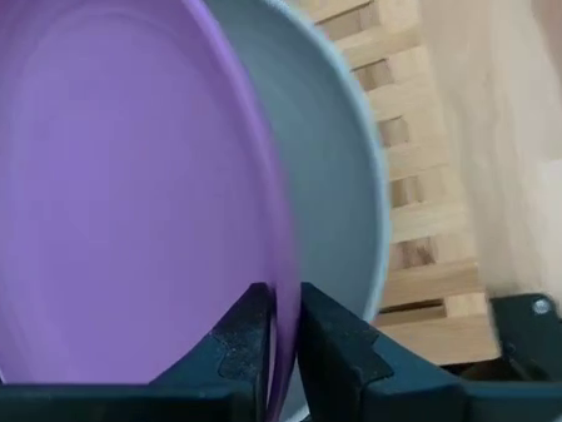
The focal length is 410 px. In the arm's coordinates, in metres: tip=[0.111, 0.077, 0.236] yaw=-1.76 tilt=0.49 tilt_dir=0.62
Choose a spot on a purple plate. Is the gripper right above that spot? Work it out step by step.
Purple plate: pixel (122, 221)
Spot straight below the gripper: (367, 243)
Offset right in the picture ≈ -0.077 m
Offset up in the picture ≈ 0.021 m
Picture right, in the arm's axes = (cos(yaw), sin(yaw)) = (cos(-1.76), sin(-1.76)) = (-0.188, -0.982)
Picture up, in the arm's axes = (-sin(yaw), cos(yaw)) = (0.982, -0.188)
Move = offset right * picture right + offset up * picture up = -0.077 * (-0.188, -0.982) + 0.021 * (0.982, -0.188) = (0.035, 0.072) m
Target = tip + move = (0.111, 0.077) + (0.035, 0.072) = (0.146, 0.149) m
Length of the move = sqrt(0.035^2 + 0.072^2) = 0.080 m
Lined up (within 0.02 m)? 0.080 >= 0.02, so no
